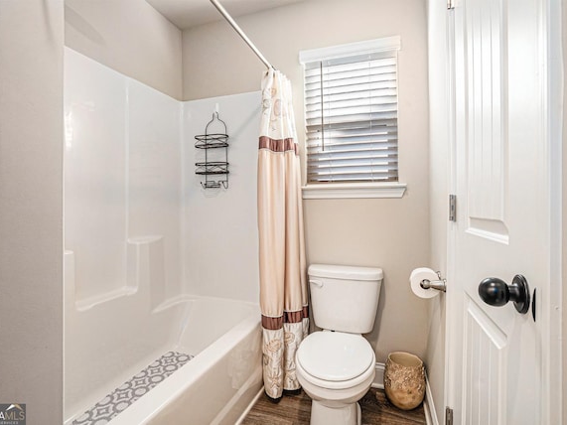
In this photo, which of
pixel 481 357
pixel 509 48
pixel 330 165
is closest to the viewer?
pixel 509 48

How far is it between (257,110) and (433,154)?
1.23 metres

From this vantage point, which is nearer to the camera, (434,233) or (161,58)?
(434,233)

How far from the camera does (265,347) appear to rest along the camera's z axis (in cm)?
179

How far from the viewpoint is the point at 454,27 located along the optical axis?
1.06 meters

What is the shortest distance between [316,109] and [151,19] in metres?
1.36

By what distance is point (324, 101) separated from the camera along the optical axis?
2.04m

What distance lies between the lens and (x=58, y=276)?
0.71 metres

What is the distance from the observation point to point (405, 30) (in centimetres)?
185

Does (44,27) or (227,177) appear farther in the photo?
(227,177)

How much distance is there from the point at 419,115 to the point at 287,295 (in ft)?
4.47

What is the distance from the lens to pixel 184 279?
7.72 ft

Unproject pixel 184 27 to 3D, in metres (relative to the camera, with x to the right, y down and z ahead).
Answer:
(-0.79, -1.48, 2.37)

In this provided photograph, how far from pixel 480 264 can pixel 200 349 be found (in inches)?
75.3

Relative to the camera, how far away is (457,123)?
40.5 inches

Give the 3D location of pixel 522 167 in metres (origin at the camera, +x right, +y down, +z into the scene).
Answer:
(0.43, -0.08, 0.54)

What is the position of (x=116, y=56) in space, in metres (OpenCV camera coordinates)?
(-1.05, -0.99, 1.87)

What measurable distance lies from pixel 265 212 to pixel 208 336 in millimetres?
1058

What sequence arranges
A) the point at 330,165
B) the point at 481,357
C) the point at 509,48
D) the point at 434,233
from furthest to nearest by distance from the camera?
the point at 330,165 → the point at 434,233 → the point at 481,357 → the point at 509,48

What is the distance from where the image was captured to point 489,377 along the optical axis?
74cm

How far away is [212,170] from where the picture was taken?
231 cm

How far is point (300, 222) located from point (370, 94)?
3.12 ft
